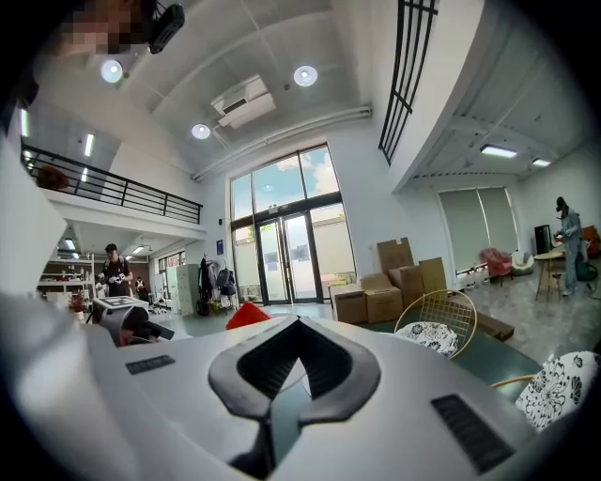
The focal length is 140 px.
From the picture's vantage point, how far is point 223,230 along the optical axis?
3.877 metres

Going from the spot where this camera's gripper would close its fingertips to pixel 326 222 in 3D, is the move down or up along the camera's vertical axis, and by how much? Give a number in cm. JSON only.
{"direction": "up", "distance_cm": 63.4}

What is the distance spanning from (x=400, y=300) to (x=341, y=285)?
1271 mm

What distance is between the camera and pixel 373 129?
112.61 inches

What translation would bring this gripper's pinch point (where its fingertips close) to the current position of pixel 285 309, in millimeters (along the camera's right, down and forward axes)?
(-353, 1413, 3018)

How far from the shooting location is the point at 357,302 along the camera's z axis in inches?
74.93

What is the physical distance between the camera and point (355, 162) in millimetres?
2992

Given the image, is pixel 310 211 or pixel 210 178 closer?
pixel 310 211

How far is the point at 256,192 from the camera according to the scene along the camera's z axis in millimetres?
3967

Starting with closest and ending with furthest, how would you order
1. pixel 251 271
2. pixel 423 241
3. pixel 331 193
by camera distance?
pixel 423 241 < pixel 331 193 < pixel 251 271

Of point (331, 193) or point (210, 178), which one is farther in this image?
point (210, 178)

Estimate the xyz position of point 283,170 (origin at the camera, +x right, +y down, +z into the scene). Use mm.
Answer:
(-501, -2180, 3791)

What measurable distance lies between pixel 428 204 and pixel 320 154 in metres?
2.976

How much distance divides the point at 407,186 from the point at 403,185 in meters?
0.389

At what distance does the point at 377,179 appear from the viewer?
2.804 metres

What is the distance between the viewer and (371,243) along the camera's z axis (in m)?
2.789

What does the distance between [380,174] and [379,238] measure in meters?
1.483

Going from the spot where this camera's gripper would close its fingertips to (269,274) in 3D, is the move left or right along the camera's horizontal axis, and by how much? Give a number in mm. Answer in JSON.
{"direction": "left", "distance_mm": 830}

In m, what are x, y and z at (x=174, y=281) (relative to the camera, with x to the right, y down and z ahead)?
(-4.557, 1.267, 4.055)

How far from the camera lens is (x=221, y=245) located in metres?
3.858

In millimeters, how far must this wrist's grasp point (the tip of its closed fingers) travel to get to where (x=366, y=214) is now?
3188

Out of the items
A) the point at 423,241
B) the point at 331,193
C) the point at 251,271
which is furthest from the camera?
the point at 251,271

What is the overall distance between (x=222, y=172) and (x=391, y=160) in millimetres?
4944

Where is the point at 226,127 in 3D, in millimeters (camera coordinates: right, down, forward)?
(-2189, -3535, 3208)

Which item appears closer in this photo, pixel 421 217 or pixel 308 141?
pixel 421 217

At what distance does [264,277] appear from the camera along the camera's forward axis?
146.08 inches

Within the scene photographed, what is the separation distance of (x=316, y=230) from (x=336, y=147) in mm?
2257
